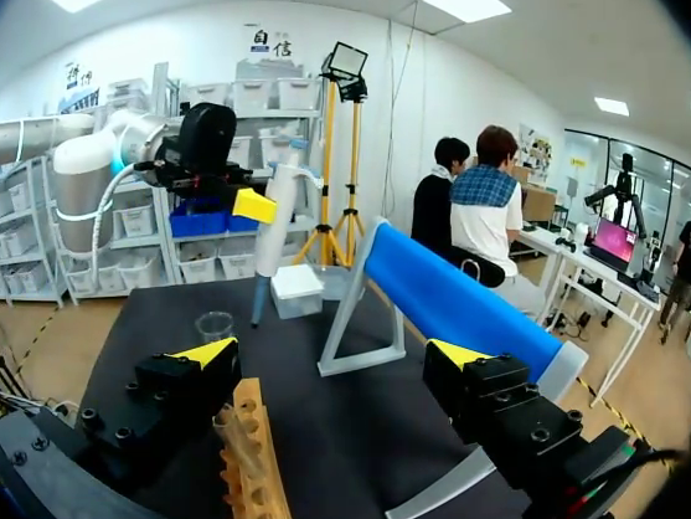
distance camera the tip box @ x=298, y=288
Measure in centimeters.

Somewhere near 56.4 cm.

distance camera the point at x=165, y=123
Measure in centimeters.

Somewhere near 24.6 cm.

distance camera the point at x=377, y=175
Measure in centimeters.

Somewhere near 253.3 cm.

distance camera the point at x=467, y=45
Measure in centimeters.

Somewhere near 210.7 cm.

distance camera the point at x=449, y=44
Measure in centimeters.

Somewhere near 216.5 cm.

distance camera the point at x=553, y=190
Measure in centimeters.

Somewhere near 385.3 cm.

